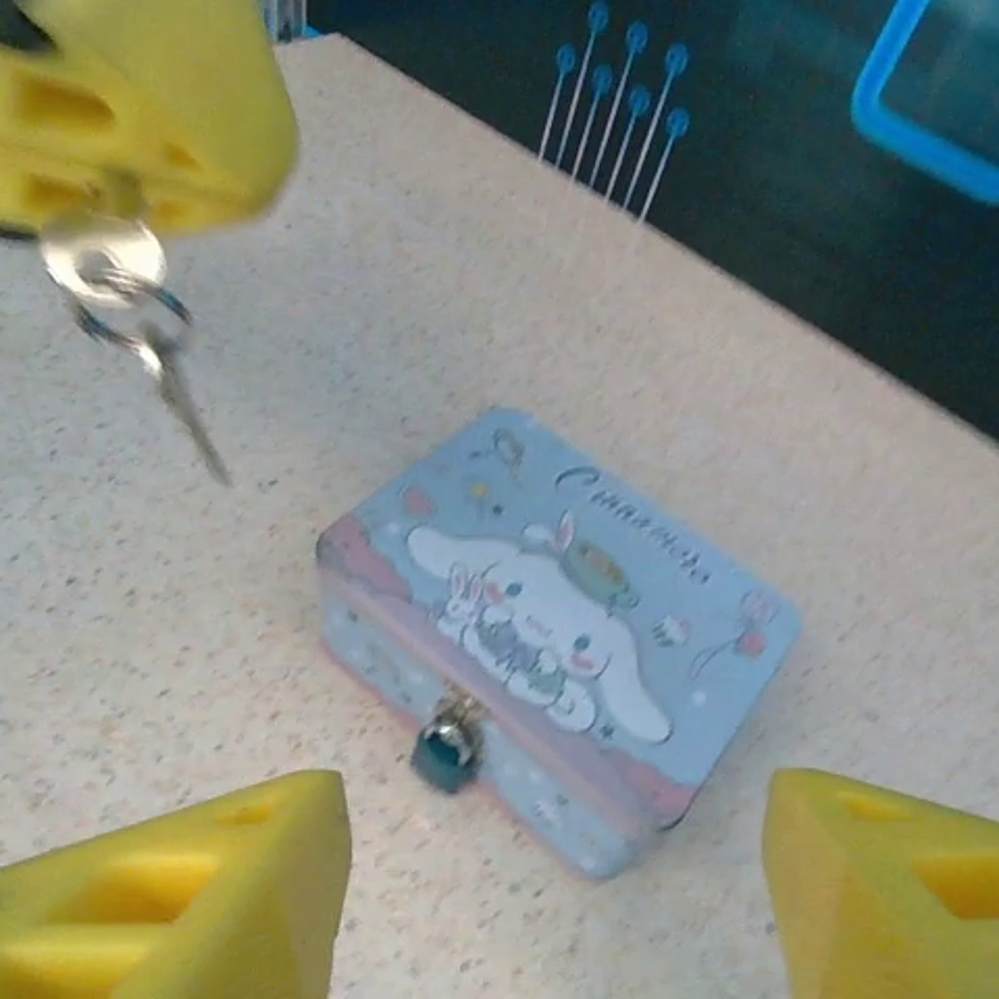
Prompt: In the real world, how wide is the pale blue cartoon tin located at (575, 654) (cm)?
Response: About 17.2 cm, judging by the image.

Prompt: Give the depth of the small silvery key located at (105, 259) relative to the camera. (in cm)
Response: It's 10.7 cm away.

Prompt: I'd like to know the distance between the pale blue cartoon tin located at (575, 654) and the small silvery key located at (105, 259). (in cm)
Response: About 23.9 cm apart.

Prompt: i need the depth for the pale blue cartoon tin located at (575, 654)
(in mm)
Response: I'd say 317 mm.

